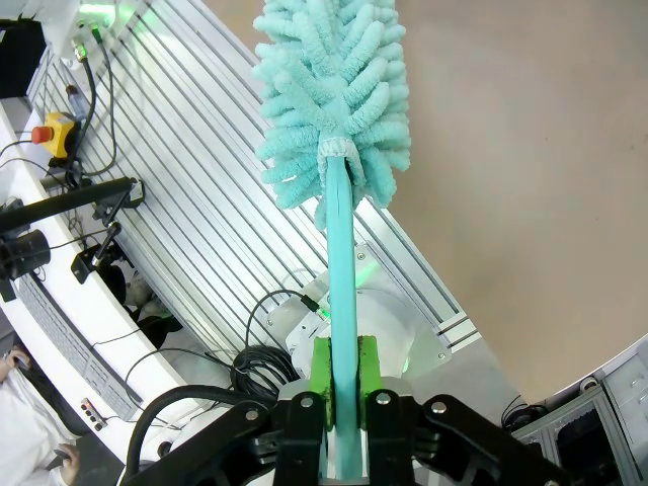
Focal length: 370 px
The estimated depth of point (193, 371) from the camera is 69.6 centimeters.
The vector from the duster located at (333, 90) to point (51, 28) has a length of 69.2 centimeters.
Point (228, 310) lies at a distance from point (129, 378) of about 27.8 centimeters.
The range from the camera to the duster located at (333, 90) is 12.3 centimeters.
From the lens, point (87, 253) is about 60.2 centimeters away.
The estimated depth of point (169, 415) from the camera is 65.2 centimeters.
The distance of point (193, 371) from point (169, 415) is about 11.1 centimeters.
